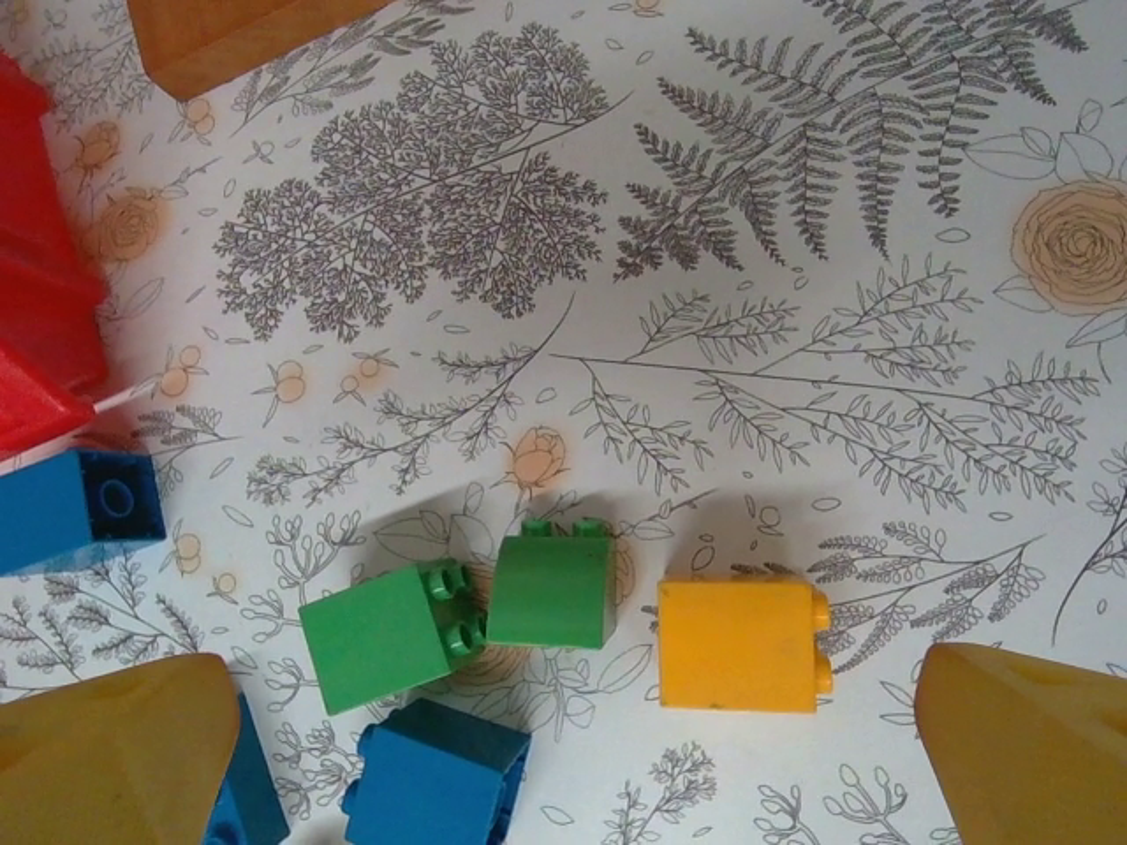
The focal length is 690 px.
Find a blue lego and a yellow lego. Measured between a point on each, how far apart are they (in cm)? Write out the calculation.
Blue lego: at (442, 775), depth ≈ 18.1 cm
Yellow lego: at (740, 643), depth ≈ 17.2 cm
Offset across the image ≈ 8.5 cm
Depth offset = 18.1 - 17.2 = 0.9 cm
Straight-line distance = sqrt(offset across the image^2 + depth offset^2) = sqrt(8.5^2 + 0.9^2) = 8.5 cm
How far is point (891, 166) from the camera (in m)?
0.213
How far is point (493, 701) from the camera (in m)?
0.213
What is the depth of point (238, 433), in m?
0.242
